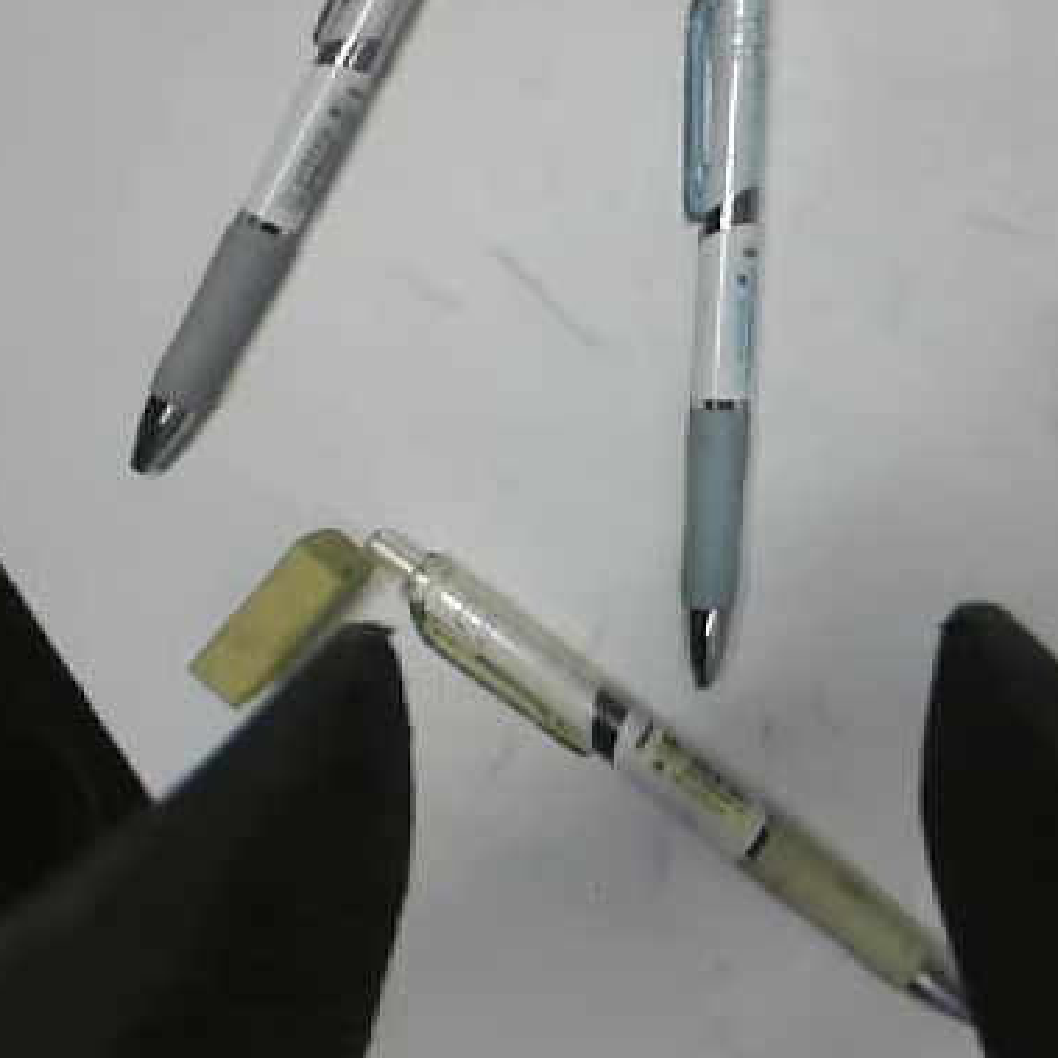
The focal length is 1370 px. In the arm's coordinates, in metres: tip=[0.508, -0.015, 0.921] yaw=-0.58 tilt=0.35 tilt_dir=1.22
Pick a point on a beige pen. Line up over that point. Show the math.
Beige pen: at (649, 760)
Spot straight below the gripper: (714, 503)
Error right in the image ≈ -0.012 m
Error up in the image ≈ -0.050 m
Image right, in the arm's axes = (cos(yaw), sin(yaw)) = (cos(-0.58), sin(-0.58)) = (0.836, -0.548)
Image up, in the arm's axes = (-sin(yaw), cos(yaw)) = (0.548, 0.836)
Move = error right × image right + error up × image up = -0.012 × (0.836, -0.548) + (-0.050) × (0.548, 0.836) = (-0.037, -0.035) m
Goal = tip + move = (0.508, -0.015) + (-0.037, -0.035) = (0.471, -0.050) m
Length of the move = √((-0.037)² + (-0.035)²) = 0.051 m
Lined up to begin with (within 0.02 m)? 0.051 ≥ 0.02, so no
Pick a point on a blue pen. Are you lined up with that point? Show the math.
Blue pen: at (727, 283)
Spot straight below the gripper: (714, 503)
Error right in the image ≈ 0.003 m
Error up in the image ≈ 0.041 m
Image right, in the arm's axes = (cos(yaw), sin(yaw)) = (cos(-0.58), sin(-0.58)) = (0.836, -0.548)
Image up, in the arm's axes = (-sin(yaw), cos(yaw)) = (0.548, 0.836)
Move = error right × image right + error up × image up = 0.003 × (0.836, -0.548) + 0.041 × (0.548, 0.836) = (0.025, 0.033) m
Goal = tip + move = (0.508, -0.015) + (0.025, 0.033) = (0.533, 0.018) m
Length of the move = √(0.025² + 0.033²) = 0.041 m
Lined up (within 0.02 m)? 0.041 ≥ 0.02, so no
